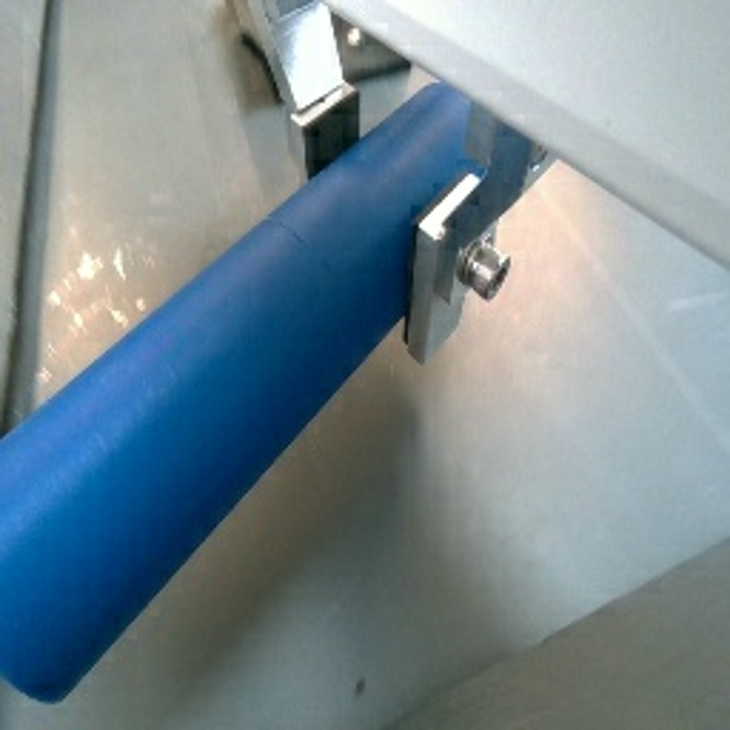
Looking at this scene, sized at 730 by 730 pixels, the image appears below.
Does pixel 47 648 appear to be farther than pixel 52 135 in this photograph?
No

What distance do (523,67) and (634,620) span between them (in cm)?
11.8

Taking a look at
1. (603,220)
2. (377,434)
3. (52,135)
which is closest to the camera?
(377,434)

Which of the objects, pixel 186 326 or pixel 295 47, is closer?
pixel 186 326

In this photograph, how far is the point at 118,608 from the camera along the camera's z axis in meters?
0.10

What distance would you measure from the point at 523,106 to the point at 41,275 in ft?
0.74

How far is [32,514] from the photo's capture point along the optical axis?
91 millimetres

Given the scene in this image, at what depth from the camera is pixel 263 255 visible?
12.2cm

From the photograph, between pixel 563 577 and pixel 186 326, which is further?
pixel 563 577

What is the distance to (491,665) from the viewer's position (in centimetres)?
13.0

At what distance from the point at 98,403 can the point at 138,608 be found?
0.04 metres

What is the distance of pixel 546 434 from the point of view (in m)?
0.17

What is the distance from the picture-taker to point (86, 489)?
0.10m

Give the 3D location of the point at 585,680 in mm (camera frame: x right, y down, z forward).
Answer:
(58, 60, 111)

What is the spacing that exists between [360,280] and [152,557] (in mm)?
74

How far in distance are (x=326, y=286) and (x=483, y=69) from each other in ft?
0.20

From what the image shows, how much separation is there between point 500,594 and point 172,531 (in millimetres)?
99

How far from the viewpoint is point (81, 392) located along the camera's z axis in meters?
0.10

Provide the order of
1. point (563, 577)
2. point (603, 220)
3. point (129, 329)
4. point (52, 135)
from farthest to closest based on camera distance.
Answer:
point (52, 135), point (603, 220), point (129, 329), point (563, 577)

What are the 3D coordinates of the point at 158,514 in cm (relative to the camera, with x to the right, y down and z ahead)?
(-4.5, 2.5, 10.0)

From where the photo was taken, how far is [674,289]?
19.7 centimetres

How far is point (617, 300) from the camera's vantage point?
19.4 cm

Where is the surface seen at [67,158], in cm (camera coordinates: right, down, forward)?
(-16.5, -8.8, 25.1)
